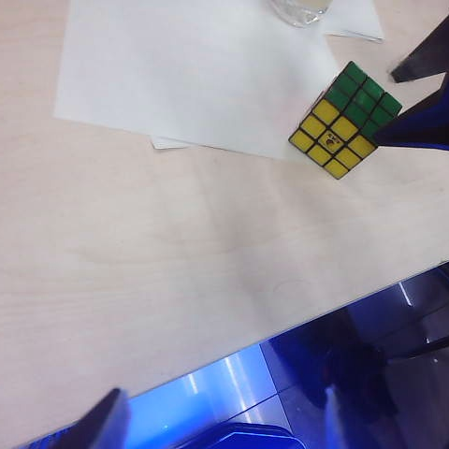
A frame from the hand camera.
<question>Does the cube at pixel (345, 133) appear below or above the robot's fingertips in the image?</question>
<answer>above</answer>
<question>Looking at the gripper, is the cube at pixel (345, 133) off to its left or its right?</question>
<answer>right</answer>
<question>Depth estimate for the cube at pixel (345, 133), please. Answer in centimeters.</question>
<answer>32.9</answer>
